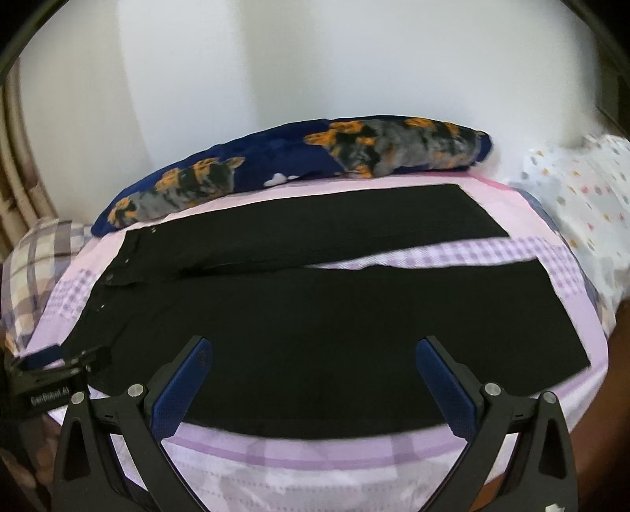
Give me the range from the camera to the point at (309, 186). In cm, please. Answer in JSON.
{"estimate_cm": 50.5}

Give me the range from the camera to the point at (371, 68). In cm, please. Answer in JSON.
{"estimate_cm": 43.9}

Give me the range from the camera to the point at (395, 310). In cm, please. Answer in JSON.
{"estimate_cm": 25.6}

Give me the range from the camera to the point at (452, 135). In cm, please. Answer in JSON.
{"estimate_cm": 43.6}

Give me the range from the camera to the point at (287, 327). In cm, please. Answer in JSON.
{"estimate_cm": 25.8}

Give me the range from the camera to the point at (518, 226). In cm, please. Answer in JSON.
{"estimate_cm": 34.2}

